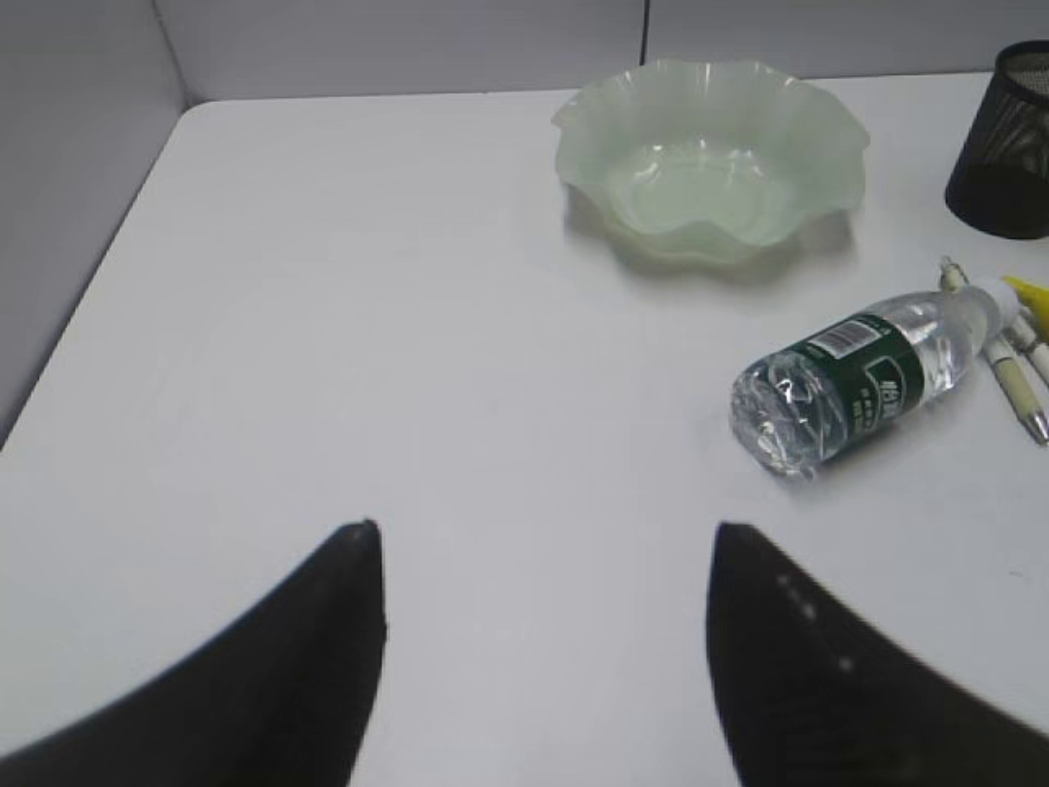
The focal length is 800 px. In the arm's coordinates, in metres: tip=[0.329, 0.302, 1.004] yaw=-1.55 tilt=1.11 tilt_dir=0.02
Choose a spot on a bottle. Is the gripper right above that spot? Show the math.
Bottle: at (853, 379)
Where the gripper would land: below the picture
Gap right in the picture: about 0.156 m
Gap up in the picture: about 0.207 m
Picture right, in the arm's axes = (cos(yaw), sin(yaw)) = (cos(-1.55), sin(-1.55)) = (0.021, -1.000)
Picture up, in the arm's axes = (-sin(yaw), cos(yaw)) = (1.000, 0.021)
Move = gap right * picture right + gap up * picture up = 0.156 * (0.021, -1.000) + 0.207 * (1.000, 0.021) = (0.210, -0.152) m
Goal = tip + move = (0.329, 0.302) + (0.210, -0.152) = (0.539, 0.150) m
Length of the move = sqrt(0.210^2 + (-0.152)^2) = 0.259 m
Lined up (within 0.02 m)? 0.259 >= 0.02, so no
